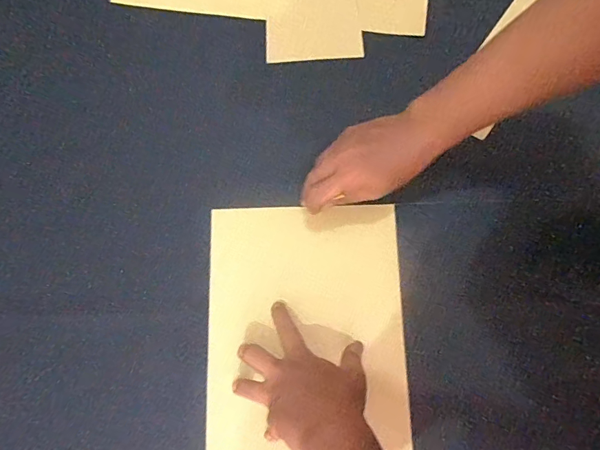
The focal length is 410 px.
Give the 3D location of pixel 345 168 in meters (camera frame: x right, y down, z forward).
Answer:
(0.045, -0.055, 0.396)

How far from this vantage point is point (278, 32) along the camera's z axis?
21.16 inches

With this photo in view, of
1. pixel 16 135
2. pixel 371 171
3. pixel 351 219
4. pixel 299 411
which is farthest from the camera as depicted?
pixel 16 135

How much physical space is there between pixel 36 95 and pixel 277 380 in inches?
19.53

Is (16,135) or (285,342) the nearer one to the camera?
(285,342)

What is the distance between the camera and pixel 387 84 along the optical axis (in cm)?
54.5

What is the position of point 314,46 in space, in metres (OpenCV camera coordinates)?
(0.020, -0.234, 0.534)

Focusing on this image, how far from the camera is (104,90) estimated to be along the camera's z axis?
57.3 centimetres

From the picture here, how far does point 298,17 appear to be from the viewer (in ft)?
1.784

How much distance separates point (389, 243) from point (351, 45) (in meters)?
0.267

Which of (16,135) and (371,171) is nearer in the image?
(371,171)

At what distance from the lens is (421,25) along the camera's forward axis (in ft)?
1.749

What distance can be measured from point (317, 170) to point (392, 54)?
0.230 meters

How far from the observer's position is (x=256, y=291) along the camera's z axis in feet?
1.536

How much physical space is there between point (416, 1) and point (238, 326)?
47.8 cm

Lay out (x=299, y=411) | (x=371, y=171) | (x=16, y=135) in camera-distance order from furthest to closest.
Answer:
(x=16, y=135)
(x=371, y=171)
(x=299, y=411)

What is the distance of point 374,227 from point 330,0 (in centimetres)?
31.7

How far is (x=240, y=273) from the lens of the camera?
470 mm

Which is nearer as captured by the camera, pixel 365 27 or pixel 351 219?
pixel 351 219

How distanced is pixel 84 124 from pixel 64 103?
0.038 m

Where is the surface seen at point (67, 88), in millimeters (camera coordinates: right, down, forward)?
(-326, -191, 564)

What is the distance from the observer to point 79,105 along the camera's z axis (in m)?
0.569

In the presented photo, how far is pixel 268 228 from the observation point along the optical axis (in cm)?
48.1
